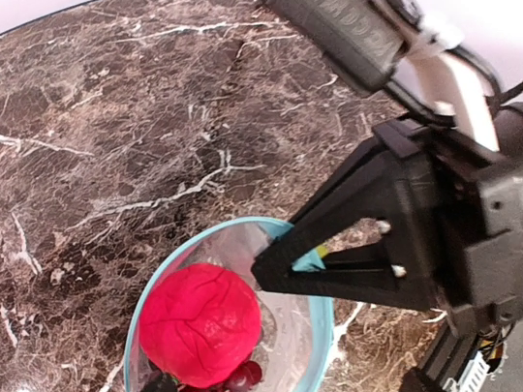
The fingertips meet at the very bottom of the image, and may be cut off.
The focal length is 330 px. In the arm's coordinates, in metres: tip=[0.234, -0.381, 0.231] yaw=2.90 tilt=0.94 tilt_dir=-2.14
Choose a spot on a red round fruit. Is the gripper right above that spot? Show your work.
Red round fruit: pixel (199, 323)
Spot straight below the gripper: (228, 379)
Gap right in the picture: about -0.019 m
Gap up in the picture: about 0.027 m
Picture right, in the arm's axes = (cos(yaw), sin(yaw)) = (cos(2.90), sin(2.90)) = (-0.971, 0.239)
Picture up, in the arm's axes = (-sin(yaw), cos(yaw)) = (-0.239, -0.971)
Move = gap right * picture right + gap up * picture up = -0.019 * (-0.971, 0.239) + 0.027 * (-0.239, -0.971) = (0.012, -0.031) m
Target = tip + move = (0.234, -0.381) + (0.012, -0.031) = (0.246, -0.412) m
Length of the move = sqrt(0.012^2 + (-0.031)^2) = 0.033 m
Lined up (within 0.02 m)? 0.033 >= 0.02, so no
